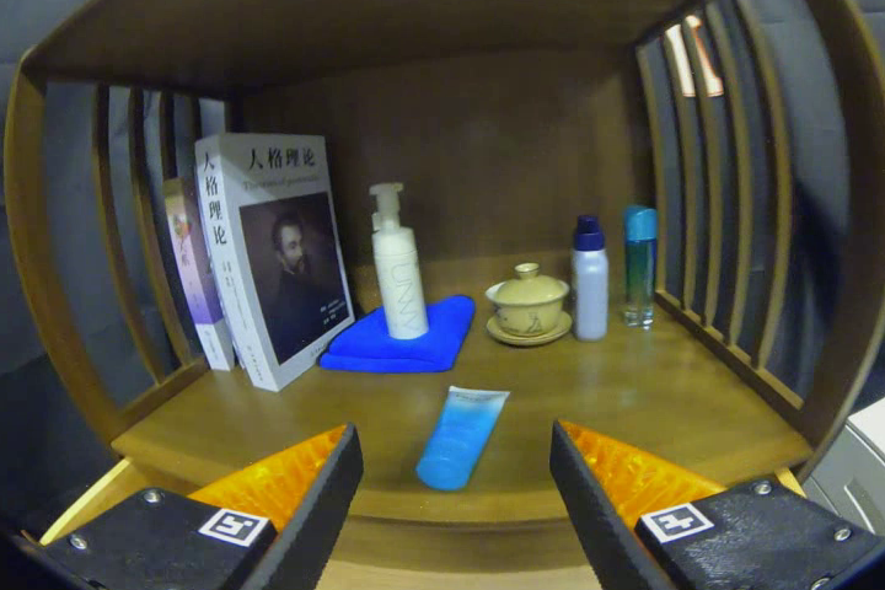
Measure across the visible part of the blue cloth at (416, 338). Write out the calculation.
Actual size ≈ 14.9 cm
Opposite edges: (325, 353), (467, 330)
Size in pixels = √((467 - 325)² + (353 - 330)²) = 144 px
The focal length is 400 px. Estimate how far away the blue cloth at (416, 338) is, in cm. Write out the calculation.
Distance = focal length × actual size / size in pixels = 400 × 14.9 / 144 = 41.4 cm
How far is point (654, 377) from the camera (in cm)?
29.4
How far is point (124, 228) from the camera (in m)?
0.285
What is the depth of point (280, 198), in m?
0.362
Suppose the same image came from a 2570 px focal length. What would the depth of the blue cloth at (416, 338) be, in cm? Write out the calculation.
Distance = focal length × actual size / size in pixels = 2570 × 14.9 / 144 = 265.9 cm
